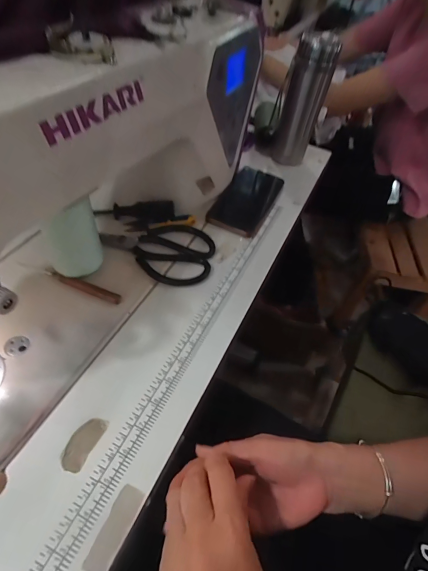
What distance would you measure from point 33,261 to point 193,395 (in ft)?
0.83

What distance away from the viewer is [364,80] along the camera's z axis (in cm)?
79.3

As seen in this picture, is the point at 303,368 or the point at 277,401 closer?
the point at 277,401

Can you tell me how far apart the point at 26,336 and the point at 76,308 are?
0.06 m

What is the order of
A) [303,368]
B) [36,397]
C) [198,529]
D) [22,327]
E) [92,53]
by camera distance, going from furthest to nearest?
[303,368] → [22,327] → [36,397] → [92,53] → [198,529]

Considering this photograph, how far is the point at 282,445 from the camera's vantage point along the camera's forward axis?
0.30 metres

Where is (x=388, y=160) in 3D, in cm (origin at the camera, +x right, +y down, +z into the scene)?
(47.6, -34.1, 92.9)

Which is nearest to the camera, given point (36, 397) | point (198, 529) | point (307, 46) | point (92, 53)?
point (198, 529)

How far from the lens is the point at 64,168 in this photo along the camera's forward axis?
0.26m

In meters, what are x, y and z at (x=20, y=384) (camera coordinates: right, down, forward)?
(-0.182, 0.093, 0.321)

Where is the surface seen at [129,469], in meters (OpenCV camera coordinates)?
(-0.072, 0.157, 0.291)

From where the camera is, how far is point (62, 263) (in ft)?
1.26

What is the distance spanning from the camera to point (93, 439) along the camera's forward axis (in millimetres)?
302

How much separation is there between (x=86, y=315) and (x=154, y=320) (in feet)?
0.25

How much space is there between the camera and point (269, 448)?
0.969ft

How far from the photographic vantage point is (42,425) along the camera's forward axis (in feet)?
1.00

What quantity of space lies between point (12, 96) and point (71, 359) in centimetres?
23.0

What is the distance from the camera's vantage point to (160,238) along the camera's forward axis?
0.46 m

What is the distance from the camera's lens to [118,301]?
1.261 ft

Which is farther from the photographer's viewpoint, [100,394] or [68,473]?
[100,394]

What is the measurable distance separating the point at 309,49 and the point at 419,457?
1.882 feet

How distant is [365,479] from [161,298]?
27.4 centimetres

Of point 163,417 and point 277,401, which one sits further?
point 277,401
